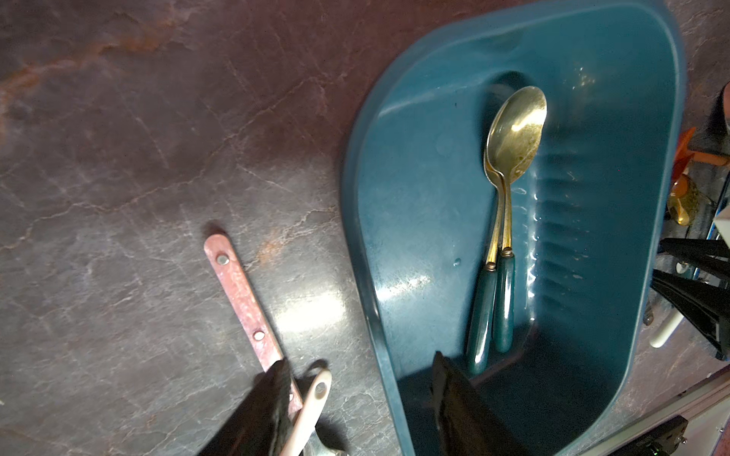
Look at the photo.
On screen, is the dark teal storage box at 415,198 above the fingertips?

Yes.

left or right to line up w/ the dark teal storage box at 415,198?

Right.

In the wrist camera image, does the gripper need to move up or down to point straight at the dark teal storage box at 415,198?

Up.

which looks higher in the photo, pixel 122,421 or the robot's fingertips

The robot's fingertips.

